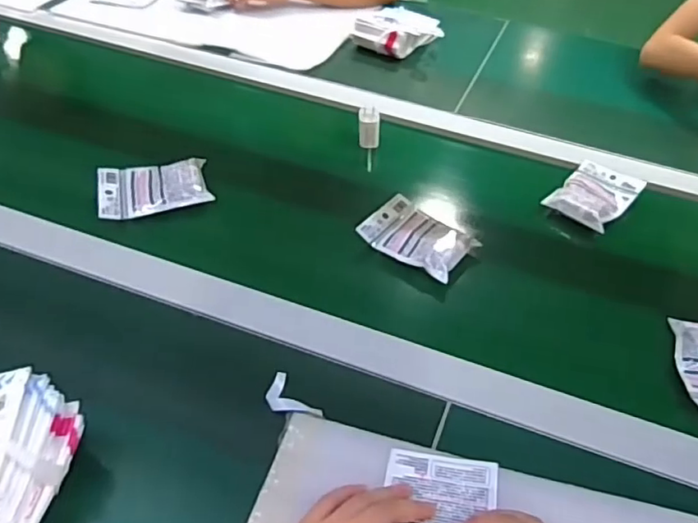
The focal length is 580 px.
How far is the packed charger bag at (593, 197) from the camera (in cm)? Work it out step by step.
Endpoints: (540, 204), (646, 185)
True size ≈ 15.2 cm
Size in pixels = √((646 − 540)² + (204 − 185)²) = 108 px
Distance from the camera = focal length × true size / size in pixels = 580 × 15.2 / 108 = 81.6 cm
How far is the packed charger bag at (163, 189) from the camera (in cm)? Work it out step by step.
Endpoints: (97, 206), (212, 194)
True size ≈ 15.3 cm
Size in pixels = √((212 − 97)² + (206 − 194)²) = 116 px
Distance from the camera = focal length × true size / size in pixels = 580 × 15.3 / 116 = 76.5 cm
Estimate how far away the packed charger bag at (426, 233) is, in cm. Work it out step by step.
Endpoints: (372, 213), (458, 264)
True size ≈ 12.7 cm
Size in pixels = √((458 − 372)² + (264 − 213)²) = 100 px
Distance from the camera = focal length × true size / size in pixels = 580 × 12.7 / 100 = 73.7 cm
